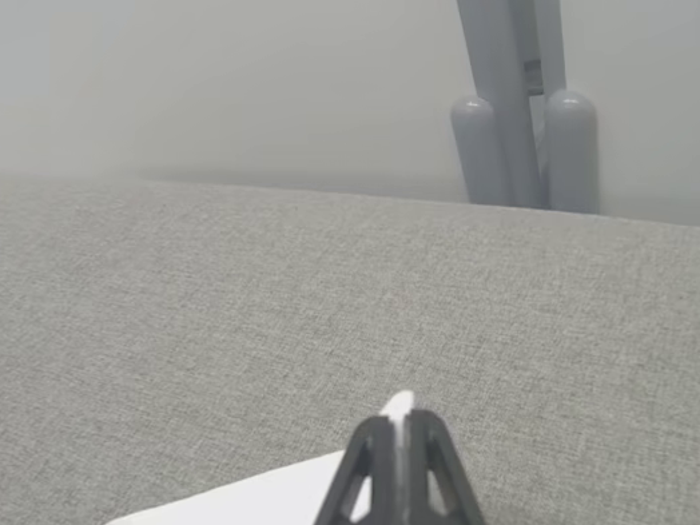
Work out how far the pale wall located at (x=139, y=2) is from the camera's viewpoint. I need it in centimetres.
60.1
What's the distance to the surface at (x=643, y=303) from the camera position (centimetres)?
22.3
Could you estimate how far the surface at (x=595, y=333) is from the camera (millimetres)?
218
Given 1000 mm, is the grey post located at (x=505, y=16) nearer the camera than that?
Yes.
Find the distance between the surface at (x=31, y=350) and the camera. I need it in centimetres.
29.0
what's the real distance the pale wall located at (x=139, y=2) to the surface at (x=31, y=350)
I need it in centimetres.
41.2
